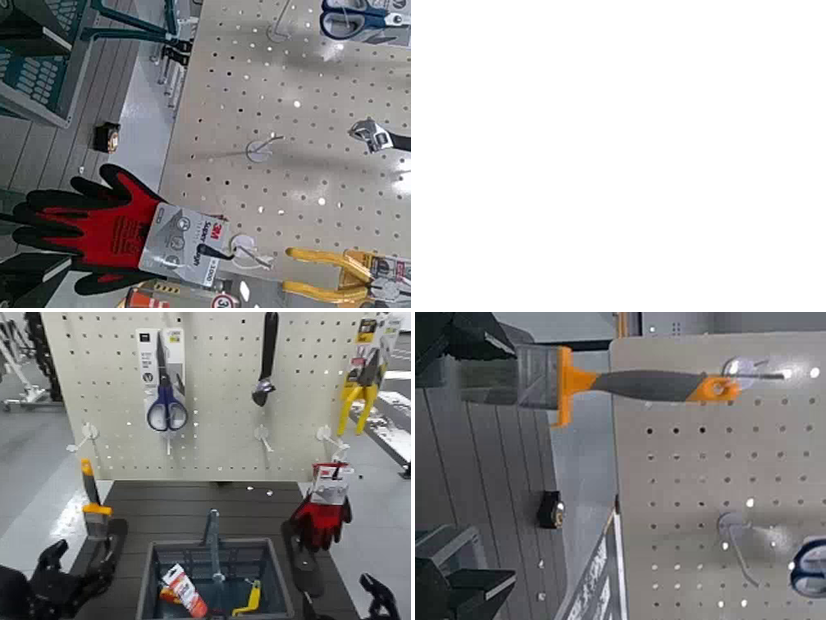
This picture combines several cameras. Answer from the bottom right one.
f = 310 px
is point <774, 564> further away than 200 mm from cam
yes
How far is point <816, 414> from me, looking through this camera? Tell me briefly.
The camera sees point <816, 414> at a depth of 301 mm.
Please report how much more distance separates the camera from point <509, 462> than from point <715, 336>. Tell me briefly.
Subtracting the depth of point <715, 336> from that of point <509, 462> gives 364 mm.
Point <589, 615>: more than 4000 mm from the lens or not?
no
